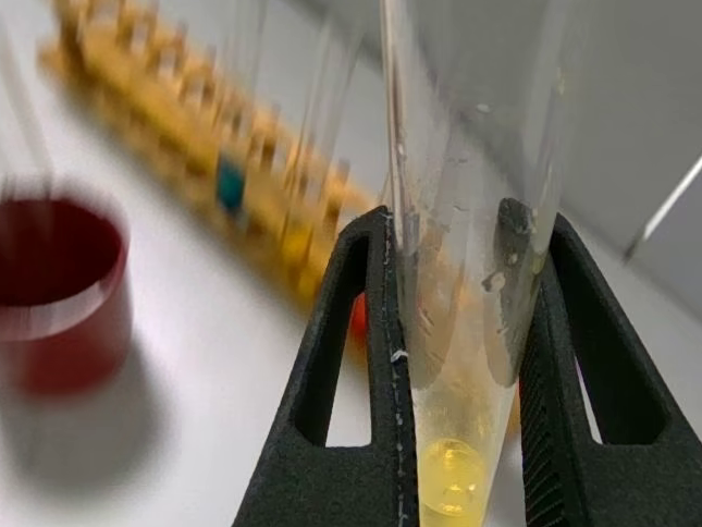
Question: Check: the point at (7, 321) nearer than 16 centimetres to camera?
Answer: no

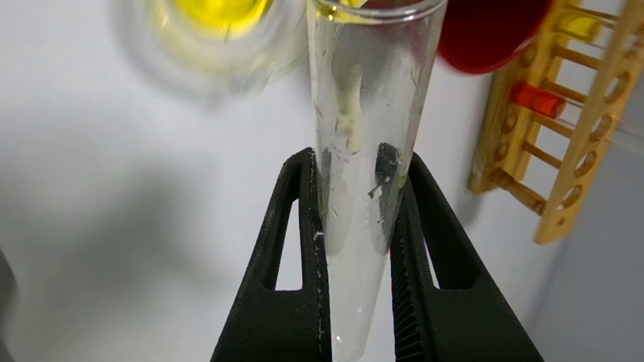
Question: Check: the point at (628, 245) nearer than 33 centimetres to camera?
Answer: no

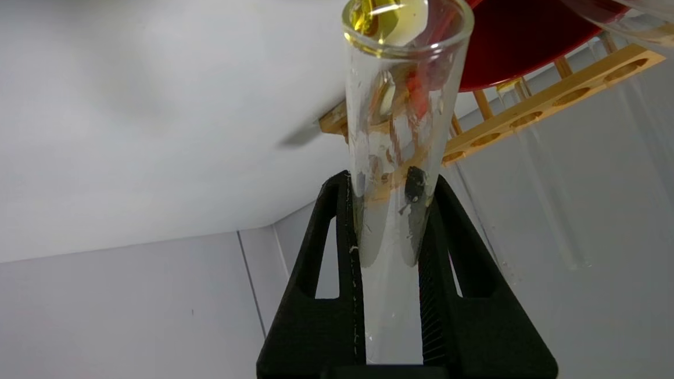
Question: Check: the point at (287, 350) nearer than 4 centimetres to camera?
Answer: no

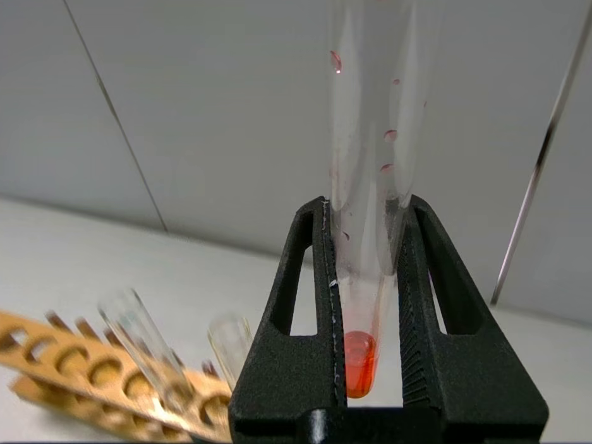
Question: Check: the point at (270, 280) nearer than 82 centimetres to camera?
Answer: yes

